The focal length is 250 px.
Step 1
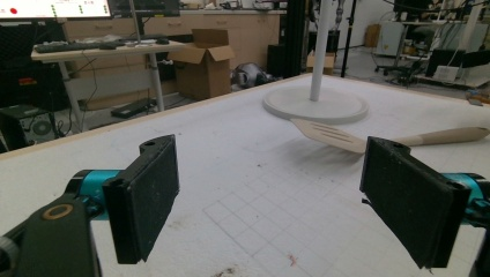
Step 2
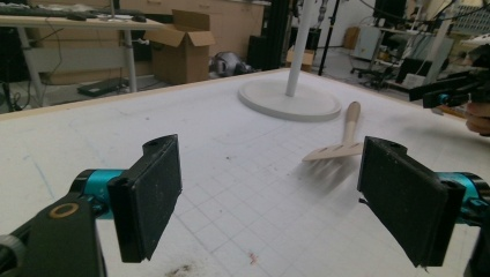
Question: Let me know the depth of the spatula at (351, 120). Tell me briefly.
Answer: About 43.0cm.

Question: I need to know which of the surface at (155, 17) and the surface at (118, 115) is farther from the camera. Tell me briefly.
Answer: The surface at (155, 17) is the farther one.

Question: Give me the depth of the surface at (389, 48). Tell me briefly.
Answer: About 412.4cm.

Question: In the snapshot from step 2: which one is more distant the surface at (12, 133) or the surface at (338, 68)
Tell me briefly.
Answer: The surface at (338, 68) is deeper.

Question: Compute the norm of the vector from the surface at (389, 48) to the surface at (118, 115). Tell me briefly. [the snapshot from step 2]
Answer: Close to 477.5cm.

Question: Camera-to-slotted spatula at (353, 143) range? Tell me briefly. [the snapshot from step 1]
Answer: About 32.4cm from the camera.

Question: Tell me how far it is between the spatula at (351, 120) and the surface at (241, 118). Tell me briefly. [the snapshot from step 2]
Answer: I'd say 18.9cm.

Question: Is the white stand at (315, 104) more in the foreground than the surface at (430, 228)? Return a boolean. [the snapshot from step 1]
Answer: false

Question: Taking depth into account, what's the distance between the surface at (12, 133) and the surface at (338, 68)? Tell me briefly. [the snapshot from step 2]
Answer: 413.4cm

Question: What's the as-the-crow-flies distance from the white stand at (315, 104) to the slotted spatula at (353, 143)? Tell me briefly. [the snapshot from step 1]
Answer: Looks like 18.2cm.

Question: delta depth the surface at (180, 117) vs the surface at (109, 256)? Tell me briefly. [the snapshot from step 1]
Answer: 27.0cm, approximately.

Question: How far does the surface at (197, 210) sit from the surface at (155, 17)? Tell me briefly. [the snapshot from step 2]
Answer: roughly 267.5cm

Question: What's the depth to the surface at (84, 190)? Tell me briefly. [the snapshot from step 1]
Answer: Close to 7.8cm.

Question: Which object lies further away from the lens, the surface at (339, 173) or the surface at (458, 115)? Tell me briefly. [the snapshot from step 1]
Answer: The surface at (458, 115) is more distant.

